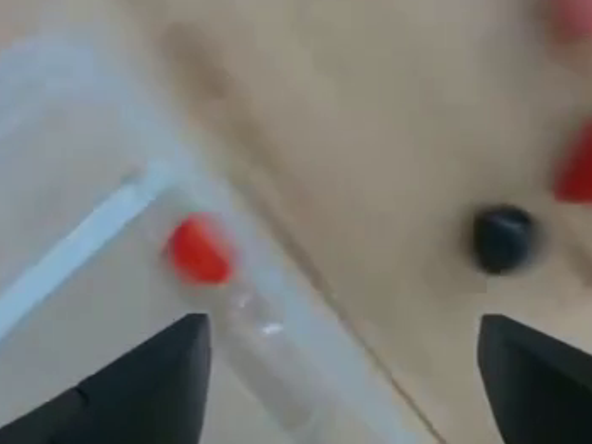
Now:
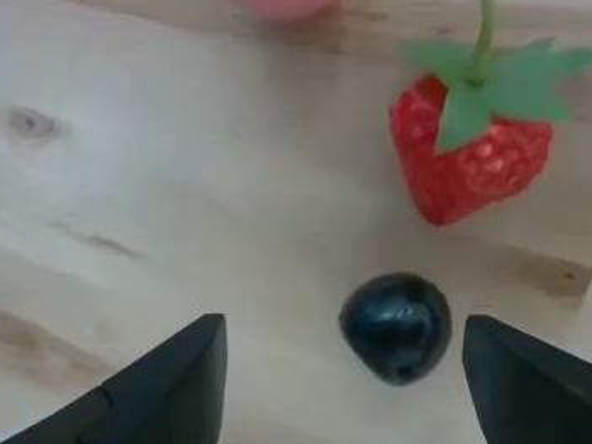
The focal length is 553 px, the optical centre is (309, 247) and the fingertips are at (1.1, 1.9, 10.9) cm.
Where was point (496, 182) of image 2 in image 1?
out of view
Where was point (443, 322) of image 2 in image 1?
[530, 253]
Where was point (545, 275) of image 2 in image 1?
[587, 270]
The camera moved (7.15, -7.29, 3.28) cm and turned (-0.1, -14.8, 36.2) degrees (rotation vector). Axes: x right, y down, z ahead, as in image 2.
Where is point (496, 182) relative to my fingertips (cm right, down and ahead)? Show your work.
In image 1: out of view, so can't triangulate
Estimated depth ≈ 10.4 cm
Right of the camera = (x - centre x) × depth / focal length = (496 - 309) × 10.4 / 553 = 3.5 cm
Down from the camera = (y - centre y) × depth / focal length = (182 - 247) × 10.4 / 553 = -1.2 cm
Offset = (right, down, depth) - fingertips = (3.5, -1.2, 10.4) - (1.1, 1.9, 10.9) = (2.4, -3.1, -0.5) cm
Between the fingers? no
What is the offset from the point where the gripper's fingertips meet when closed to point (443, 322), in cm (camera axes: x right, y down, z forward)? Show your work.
In image 1: (530, 253)
Lens distortion: small
Corrected for the turn = (530, 253) rotated by (0.1, 14.8, -36.2) degrees = (661, 54)
Disparity in y = 54 - 322 = -268 px
Pixels from centre = 54 - 247 = -193 px
Depth = (focal length × move down - pixels from centre × move ahead) / disparity = (553 × (-7.29) - (-193) × 3.28) / (-268) = (-4031.37 - (-633.04)) / (-268) = -3398.33 / (-268) = 12.7 cm
Right of the camera = (x - centre x) × depth / focal length = (443 - 309) × 12.7 / 553 = 3.1 cm
Down from the camera = (y - centre y) × depth / focal length = (322 - 247) × 12.7 / 553 = 1.7 cm
Offset = (right, down, depth) - fingertips = (3.1, 1.7, 12.7) - (1.1, 1.9, 10.9) = (2.0, -0.2, 1.8) cm
Between the fingers? no
